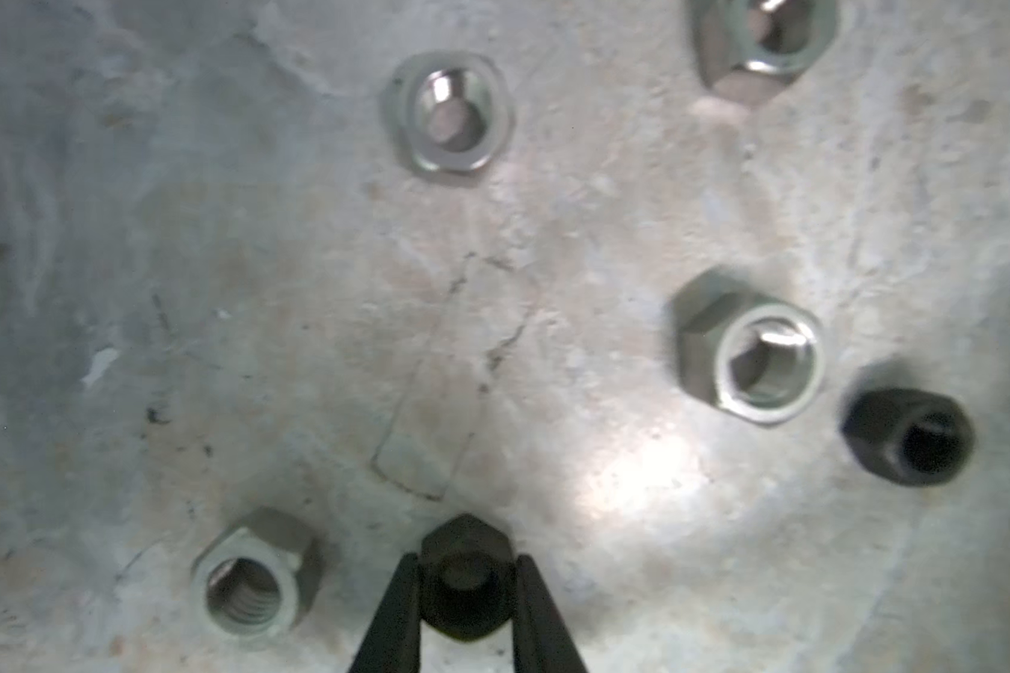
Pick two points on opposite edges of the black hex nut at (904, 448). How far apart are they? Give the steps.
Physical size: about 1.9 cm
Edges: (896, 483), (919, 390)
Apparent size = sqrt((919 - 896)^2 + (483 - 390)^2) = 96 px
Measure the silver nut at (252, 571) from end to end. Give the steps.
Physical size: about 2.5 cm
Edges: (218, 537), (299, 618)
Apparent size = sqrt((299 - 218)^2 + (618 - 537)^2) = 115 px
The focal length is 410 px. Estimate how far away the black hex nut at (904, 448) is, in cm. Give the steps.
Distance = focal length * physical size / apparent size = 410 * 1.9 / 96 = 8.1 cm
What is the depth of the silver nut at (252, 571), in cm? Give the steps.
Distance = focal length * physical size / apparent size = 410 * 2.5 / 115 = 8.9 cm
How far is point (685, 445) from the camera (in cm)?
9.5
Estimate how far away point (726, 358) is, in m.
0.081
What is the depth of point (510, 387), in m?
0.094
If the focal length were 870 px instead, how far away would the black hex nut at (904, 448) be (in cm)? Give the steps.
Distance = focal length * physical size / apparent size = 870 * 1.9 / 96 = 17.2 cm
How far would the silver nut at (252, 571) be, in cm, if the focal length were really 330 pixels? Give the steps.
Distance = focal length * physical size / apparent size = 330 * 2.5 / 115 = 7.2 cm
